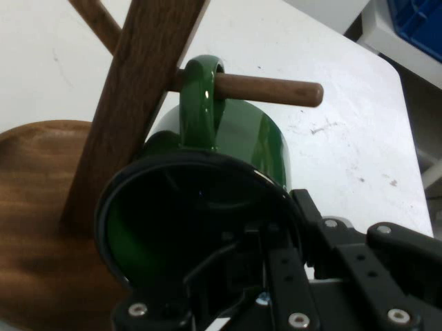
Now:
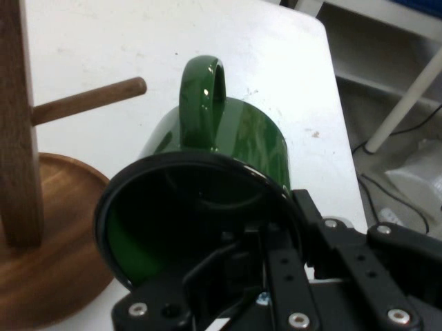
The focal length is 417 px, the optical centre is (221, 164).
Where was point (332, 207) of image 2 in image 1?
hidden
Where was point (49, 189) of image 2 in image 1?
hidden
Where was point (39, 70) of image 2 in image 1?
hidden
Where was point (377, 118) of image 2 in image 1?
hidden
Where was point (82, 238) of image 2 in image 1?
hidden
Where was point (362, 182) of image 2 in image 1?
hidden
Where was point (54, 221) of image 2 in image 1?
hidden
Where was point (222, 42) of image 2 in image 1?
[303, 66]
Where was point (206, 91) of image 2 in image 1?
moved
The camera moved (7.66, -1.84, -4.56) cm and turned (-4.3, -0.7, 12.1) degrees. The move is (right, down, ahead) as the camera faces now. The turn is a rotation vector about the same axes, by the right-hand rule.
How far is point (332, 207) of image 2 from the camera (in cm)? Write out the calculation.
Same point in image 1: hidden, so can't triangulate
Estimated depth ≈ 43.6 cm
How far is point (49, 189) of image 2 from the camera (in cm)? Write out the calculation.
Same point in image 1: hidden, so can't triangulate
Estimated depth ≈ 32.3 cm
